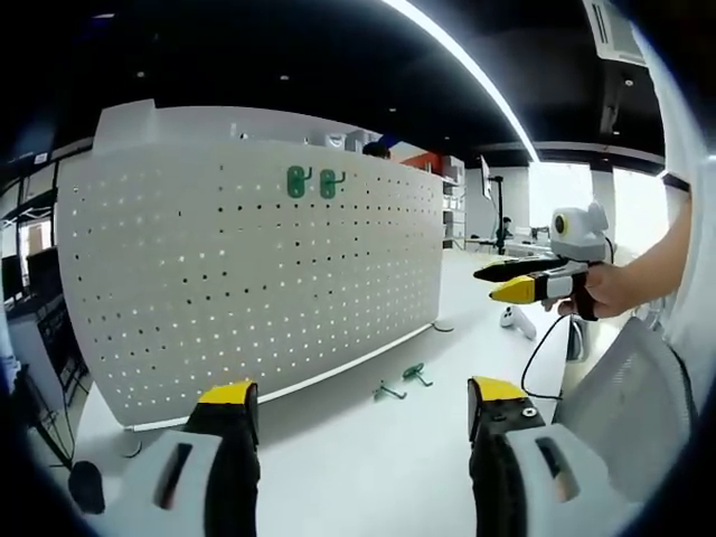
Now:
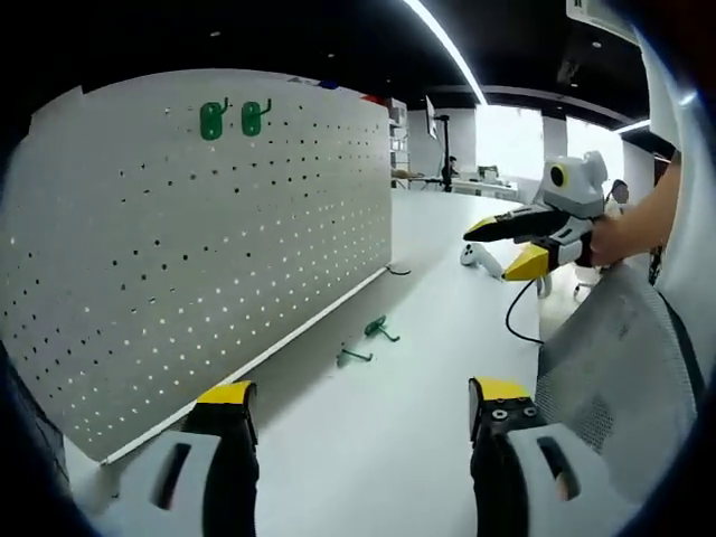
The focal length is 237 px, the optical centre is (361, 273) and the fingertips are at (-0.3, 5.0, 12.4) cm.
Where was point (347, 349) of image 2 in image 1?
[385, 386]
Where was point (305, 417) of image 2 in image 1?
[336, 436]
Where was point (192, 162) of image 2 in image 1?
[278, 213]
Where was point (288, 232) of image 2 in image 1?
[349, 282]
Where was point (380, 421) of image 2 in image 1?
[402, 447]
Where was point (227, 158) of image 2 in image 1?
[307, 214]
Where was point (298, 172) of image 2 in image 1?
[362, 233]
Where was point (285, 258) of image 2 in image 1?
[345, 304]
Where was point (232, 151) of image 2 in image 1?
[311, 209]
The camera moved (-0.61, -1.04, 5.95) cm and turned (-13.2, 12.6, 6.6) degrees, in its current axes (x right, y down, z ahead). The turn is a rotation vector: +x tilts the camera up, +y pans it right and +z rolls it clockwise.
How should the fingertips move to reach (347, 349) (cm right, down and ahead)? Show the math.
Match in image 1: (385, 386)
Lens distortion: too large to triangulate
Depth by eye: about 32.8 cm
Right of the camera: about -2.0 cm
Down from the camera: about 10.9 cm
Offset = (right, down, depth) - fingertips = (-2.0, 10.9, 32.8) - (-0.3, 5.0, 12.4) = (-1.7, 5.9, 20.4) cm
Between the fingers? no
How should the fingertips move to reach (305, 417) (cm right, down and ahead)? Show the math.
Match in image 1: (336, 436)
Lens distortion: too large to triangulate
Depth by eye: about 22.7 cm
Right of the camera: about -6.2 cm
Down from the camera: about 16.3 cm
Offset = (right, down, depth) - fingertips = (-6.2, 16.3, 22.7) - (-0.3, 5.0, 12.4) = (-5.9, 11.3, 10.3) cm
Between the fingers? no
